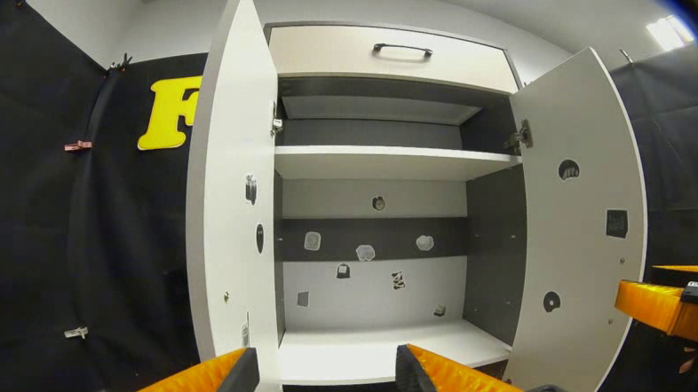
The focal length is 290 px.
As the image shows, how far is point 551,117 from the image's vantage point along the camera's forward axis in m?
0.366

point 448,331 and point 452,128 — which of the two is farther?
point 452,128

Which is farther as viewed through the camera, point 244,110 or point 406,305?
point 406,305

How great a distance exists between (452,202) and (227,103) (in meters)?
0.685

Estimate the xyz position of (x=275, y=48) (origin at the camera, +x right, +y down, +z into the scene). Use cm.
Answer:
(-13.1, -32.4, 46.3)

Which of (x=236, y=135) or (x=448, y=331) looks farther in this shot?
(x=448, y=331)

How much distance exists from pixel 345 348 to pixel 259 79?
2.051 feet

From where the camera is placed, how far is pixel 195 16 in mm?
856

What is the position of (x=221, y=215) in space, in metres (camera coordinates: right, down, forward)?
(-0.102, 0.016, 0.210)

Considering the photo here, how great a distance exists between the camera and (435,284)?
73.4 cm

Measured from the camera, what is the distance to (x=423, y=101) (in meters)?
0.612

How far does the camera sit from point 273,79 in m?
0.425

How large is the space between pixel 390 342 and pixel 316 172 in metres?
0.490

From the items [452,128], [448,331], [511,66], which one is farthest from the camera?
[452,128]

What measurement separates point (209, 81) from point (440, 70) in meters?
0.449

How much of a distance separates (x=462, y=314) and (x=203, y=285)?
2.574ft

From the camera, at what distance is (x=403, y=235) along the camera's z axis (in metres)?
0.742

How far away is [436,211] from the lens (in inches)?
29.90

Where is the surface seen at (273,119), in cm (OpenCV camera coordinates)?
(-12.1, -14.4, 43.5)

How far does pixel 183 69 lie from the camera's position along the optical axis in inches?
32.03

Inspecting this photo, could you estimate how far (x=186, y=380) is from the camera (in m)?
0.082

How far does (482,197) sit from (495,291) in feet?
0.876

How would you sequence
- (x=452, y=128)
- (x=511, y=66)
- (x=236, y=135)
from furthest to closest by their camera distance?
1. (x=452, y=128)
2. (x=511, y=66)
3. (x=236, y=135)
